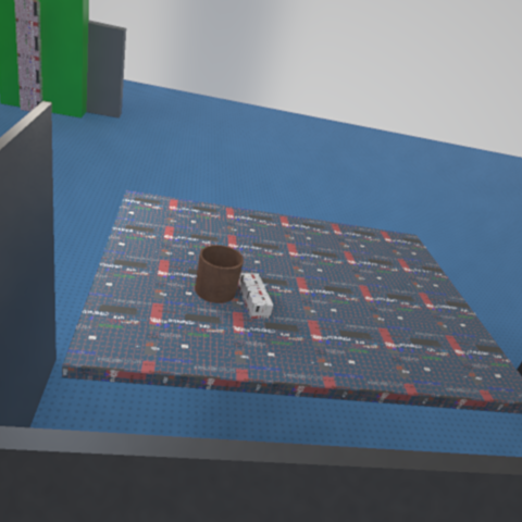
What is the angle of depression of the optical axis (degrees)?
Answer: 31 degrees
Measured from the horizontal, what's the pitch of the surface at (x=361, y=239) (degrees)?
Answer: 0 degrees
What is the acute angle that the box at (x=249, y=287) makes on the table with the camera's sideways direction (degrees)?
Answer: 74 degrees
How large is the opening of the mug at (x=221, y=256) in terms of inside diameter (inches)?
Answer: 3.2 in
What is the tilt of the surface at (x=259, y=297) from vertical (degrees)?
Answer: 89 degrees
